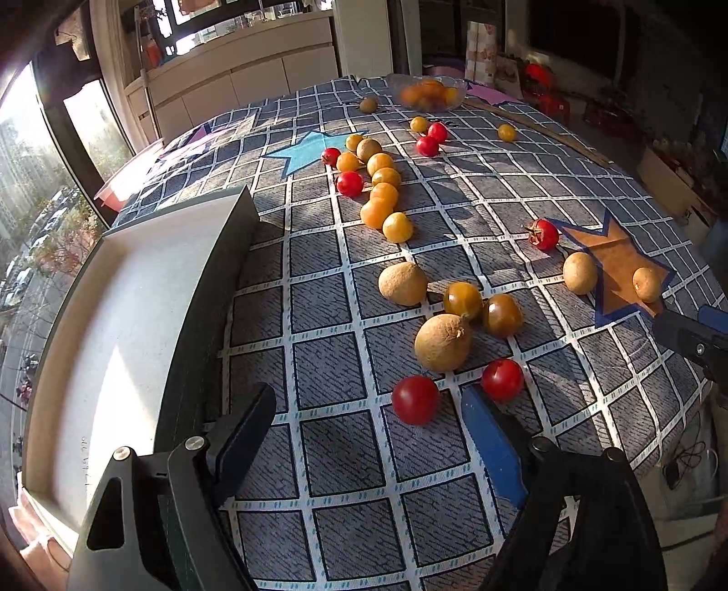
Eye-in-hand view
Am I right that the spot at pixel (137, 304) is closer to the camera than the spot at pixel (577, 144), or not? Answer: yep
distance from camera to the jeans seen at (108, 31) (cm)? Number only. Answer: not visible
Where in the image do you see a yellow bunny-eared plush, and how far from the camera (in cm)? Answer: not visible
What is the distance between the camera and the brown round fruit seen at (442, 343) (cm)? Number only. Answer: 11.5
